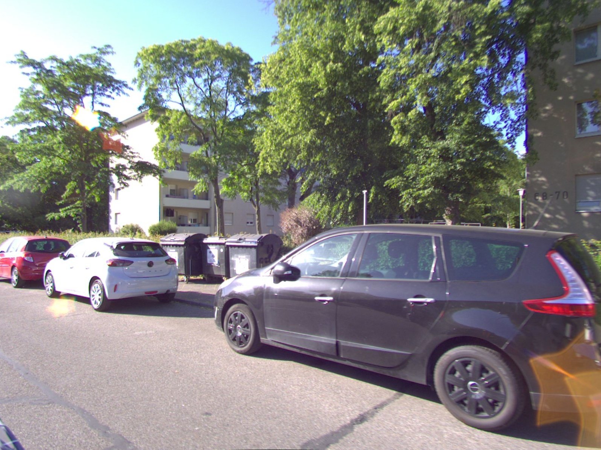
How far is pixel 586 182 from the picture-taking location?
48.7ft

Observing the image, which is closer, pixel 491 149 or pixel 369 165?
pixel 491 149

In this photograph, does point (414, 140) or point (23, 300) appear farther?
point (414, 140)

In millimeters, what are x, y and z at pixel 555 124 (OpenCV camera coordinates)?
(9954, -3837, 15334)

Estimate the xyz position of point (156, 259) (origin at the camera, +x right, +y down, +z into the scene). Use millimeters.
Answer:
(-3029, 702, 7664)

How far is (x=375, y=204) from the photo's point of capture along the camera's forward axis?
44.8 ft

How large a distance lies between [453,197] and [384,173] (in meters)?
3.15

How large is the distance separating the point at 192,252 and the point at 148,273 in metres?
3.46

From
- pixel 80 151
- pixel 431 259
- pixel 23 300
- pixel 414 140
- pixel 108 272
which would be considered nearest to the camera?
pixel 431 259

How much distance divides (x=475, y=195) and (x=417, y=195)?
1.73 m

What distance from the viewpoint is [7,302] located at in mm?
8024

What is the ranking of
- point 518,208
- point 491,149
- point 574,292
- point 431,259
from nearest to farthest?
point 574,292 → point 431,259 → point 491,149 → point 518,208

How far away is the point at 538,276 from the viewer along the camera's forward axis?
2951 mm

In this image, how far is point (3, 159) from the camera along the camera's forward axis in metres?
46.6

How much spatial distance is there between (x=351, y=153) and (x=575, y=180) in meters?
8.55

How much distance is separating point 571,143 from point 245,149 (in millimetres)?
15837

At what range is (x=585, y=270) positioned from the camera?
2.86m

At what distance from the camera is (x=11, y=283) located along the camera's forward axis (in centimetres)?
1025

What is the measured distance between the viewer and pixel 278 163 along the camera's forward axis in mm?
14455

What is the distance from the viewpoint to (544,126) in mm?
15541

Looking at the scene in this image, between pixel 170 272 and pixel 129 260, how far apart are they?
39.6 inches

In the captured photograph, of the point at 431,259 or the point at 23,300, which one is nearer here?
the point at 431,259

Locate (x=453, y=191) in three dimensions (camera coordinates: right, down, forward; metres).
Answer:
(4.72, -1.03, 11.89)
